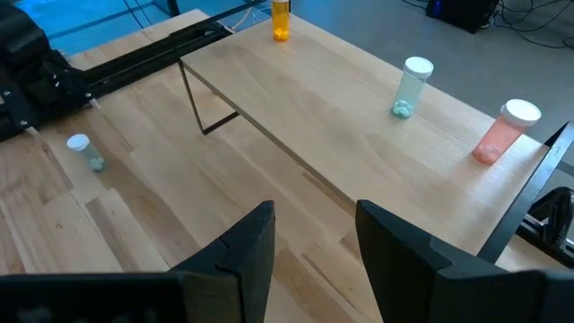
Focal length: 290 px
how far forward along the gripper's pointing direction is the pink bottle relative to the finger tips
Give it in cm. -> 14.1 cm
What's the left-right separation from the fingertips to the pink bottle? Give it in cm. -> Right by 17.6 cm
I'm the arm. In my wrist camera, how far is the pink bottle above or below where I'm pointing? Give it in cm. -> Up by 0.6 cm
